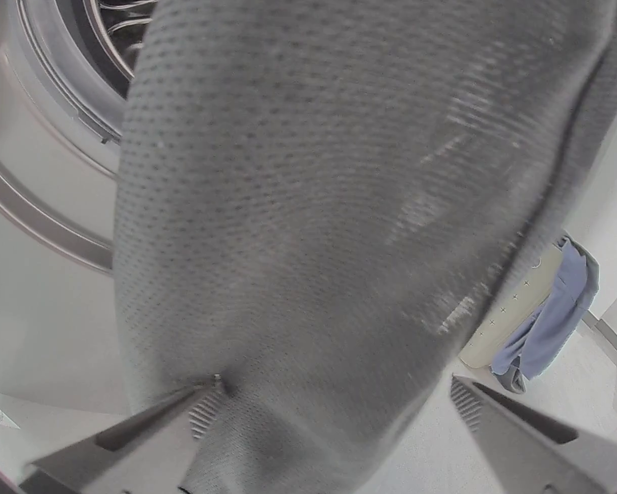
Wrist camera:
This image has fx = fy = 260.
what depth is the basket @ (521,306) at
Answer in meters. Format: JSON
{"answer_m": 0.429}
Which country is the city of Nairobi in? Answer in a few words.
Kenya.
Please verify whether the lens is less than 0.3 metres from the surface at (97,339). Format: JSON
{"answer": true}
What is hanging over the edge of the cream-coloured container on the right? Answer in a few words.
Bluish and grey cloth.
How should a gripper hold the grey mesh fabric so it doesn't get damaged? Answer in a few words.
Gently, without snagging the mesh.
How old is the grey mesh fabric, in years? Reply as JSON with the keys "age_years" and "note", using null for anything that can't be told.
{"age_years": null, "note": "The photo doesn't show how old the fabric is."}
